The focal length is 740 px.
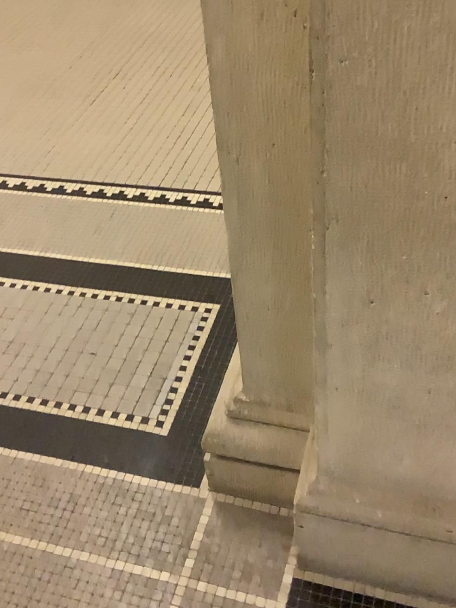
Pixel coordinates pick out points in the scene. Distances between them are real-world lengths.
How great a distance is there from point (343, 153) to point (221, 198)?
1.27 feet

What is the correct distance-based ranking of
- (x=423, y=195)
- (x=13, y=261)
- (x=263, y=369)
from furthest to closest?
(x=13, y=261) > (x=263, y=369) > (x=423, y=195)

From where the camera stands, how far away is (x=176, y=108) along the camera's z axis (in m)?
3.07

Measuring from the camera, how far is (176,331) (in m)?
2.08

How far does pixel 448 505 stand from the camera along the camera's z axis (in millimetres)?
1312

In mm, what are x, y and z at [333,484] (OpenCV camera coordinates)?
(190, 324, 1373)

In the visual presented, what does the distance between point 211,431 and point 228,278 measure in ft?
1.12

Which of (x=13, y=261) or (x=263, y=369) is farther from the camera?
(x=13, y=261)

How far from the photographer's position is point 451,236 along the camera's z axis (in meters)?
0.95

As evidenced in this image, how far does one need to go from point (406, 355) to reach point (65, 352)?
3.89 feet

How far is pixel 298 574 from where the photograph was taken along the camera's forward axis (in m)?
1.55

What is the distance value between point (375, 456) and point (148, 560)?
1.88ft

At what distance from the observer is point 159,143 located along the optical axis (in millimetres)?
2862

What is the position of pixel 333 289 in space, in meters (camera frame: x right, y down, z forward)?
(0.15, -0.02, 1.07)

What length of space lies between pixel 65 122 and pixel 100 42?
0.85 meters

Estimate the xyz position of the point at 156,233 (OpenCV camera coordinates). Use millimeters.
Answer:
(-238, -232, 2421)

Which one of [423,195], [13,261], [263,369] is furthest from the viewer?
[13,261]

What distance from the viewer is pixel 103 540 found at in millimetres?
1628

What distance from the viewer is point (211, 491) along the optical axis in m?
1.66

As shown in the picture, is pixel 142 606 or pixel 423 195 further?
pixel 142 606

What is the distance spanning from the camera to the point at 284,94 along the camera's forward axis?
1085 millimetres

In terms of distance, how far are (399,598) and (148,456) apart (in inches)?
24.7
